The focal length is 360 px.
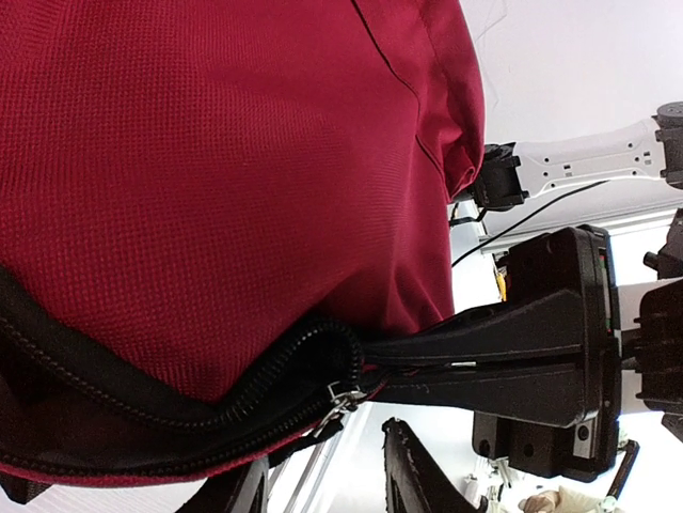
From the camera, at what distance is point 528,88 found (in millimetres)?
537

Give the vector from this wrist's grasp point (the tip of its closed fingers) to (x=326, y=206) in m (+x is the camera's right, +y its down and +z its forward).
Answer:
(-0.002, -0.064, 0.010)

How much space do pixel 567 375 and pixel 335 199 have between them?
0.319 ft

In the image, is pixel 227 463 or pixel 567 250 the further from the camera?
pixel 567 250

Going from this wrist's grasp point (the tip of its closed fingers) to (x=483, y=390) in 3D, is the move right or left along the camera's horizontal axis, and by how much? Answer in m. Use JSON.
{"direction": "right", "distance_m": 0.048}

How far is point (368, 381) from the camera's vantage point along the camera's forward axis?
0.097 m

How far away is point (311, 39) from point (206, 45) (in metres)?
0.048

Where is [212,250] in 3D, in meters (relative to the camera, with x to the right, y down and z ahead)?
(-0.026, 0.000, 0.075)

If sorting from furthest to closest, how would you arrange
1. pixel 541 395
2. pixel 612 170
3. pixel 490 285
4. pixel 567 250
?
pixel 490 285 > pixel 612 170 > pixel 567 250 > pixel 541 395

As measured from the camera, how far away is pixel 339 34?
0.128m

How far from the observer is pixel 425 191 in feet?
0.606

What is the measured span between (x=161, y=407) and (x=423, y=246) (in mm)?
143

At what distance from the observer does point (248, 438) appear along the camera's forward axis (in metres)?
0.071

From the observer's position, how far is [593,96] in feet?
1.608

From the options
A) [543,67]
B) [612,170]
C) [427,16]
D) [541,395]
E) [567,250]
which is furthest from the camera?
[543,67]

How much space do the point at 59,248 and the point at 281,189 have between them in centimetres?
5.6

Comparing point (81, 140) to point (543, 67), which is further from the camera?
point (543, 67)

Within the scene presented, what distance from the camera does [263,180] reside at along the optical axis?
89 millimetres

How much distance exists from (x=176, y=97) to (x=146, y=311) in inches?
1.82

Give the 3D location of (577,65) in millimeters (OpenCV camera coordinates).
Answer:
(420, -314, 468)

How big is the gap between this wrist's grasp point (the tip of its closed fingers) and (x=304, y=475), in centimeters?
19.8

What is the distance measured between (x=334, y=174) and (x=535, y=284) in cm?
9.7

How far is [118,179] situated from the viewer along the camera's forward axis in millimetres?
62

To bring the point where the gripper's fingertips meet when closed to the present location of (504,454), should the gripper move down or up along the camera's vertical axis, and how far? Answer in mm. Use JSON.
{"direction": "down", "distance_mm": 44}

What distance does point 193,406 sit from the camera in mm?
67

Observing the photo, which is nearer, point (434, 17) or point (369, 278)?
point (369, 278)

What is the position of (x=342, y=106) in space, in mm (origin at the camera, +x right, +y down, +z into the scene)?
(3, -50, 119)
